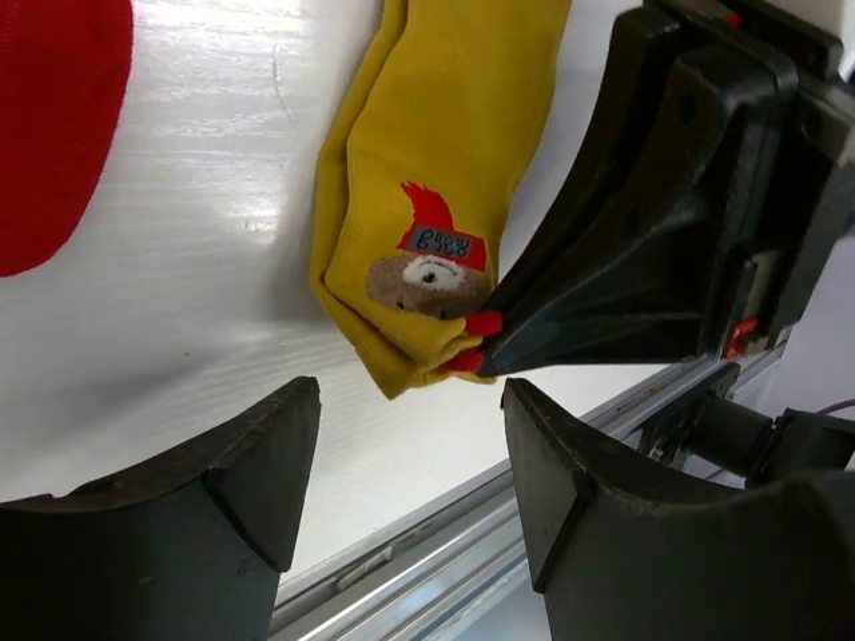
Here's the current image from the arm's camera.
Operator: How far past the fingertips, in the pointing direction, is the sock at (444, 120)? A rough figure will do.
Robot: 8 cm along the approach axis.
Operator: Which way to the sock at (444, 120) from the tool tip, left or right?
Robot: Pretty sure it's right.
